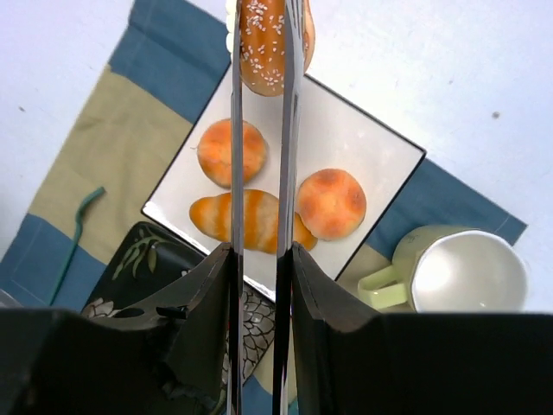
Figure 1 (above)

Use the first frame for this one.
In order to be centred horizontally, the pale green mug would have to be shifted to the left.
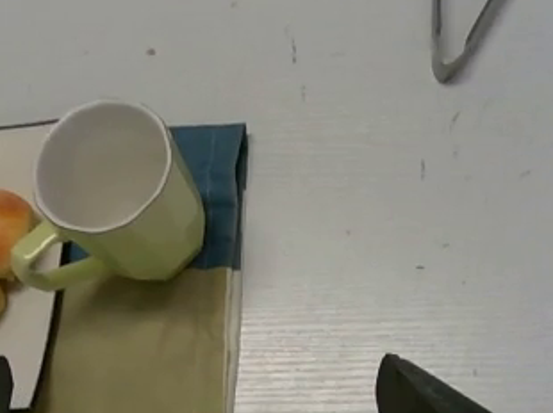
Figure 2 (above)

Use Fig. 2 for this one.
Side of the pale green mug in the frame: left.
